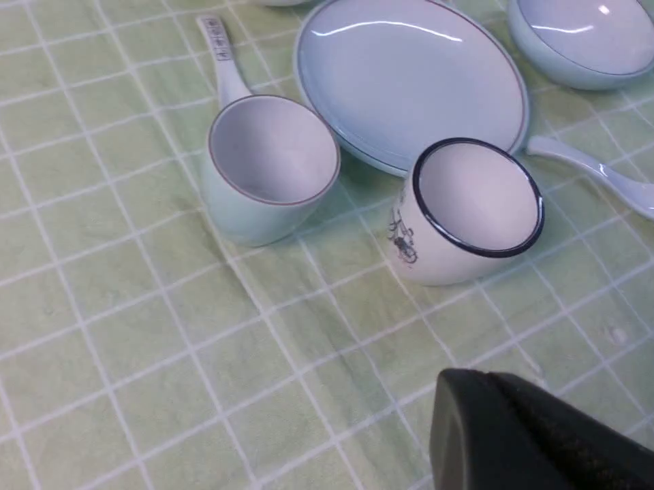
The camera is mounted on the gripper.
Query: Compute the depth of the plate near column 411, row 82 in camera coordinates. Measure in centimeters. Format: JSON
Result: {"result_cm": 46.7}
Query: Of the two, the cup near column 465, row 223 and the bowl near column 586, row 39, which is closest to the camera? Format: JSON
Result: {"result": "cup"}
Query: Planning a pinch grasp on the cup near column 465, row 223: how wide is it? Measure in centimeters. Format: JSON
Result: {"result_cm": 7.2}
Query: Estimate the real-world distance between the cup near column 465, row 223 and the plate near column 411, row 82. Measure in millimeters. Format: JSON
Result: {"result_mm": 139}
